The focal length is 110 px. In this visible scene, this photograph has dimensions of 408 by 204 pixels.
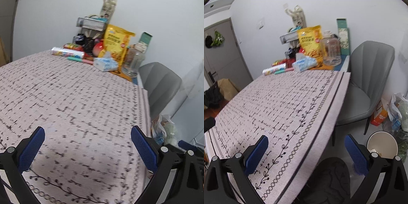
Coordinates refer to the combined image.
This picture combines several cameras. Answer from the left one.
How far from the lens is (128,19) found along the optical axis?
0.775 meters

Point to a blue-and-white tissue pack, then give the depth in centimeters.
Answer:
(106, 64), 56.2 centimeters

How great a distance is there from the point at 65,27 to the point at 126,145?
123.1 centimetres

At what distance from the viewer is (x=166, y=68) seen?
851mm

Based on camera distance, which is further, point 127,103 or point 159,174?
point 127,103

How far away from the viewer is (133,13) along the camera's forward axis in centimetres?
72.9

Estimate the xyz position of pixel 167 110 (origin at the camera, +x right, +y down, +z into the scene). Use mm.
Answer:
(846, 120, 1193)

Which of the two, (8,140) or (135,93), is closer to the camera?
(8,140)

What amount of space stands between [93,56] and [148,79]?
554 millimetres

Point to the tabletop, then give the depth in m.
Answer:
(56, 93), 0.329 m

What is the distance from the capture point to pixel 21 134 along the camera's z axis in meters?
0.184

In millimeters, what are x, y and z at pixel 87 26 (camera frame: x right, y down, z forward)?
(-107, -660, 782)

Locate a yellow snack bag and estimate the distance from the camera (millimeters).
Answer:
(115, 42), 684 millimeters

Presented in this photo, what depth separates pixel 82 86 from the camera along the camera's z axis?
414mm

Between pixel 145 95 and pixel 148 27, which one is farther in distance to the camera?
pixel 148 27

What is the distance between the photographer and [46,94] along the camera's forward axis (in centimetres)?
31.0

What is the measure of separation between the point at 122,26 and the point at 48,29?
2.835ft

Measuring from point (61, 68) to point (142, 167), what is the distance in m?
0.504

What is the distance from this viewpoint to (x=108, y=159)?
0.224 metres

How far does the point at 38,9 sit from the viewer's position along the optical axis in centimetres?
80.9
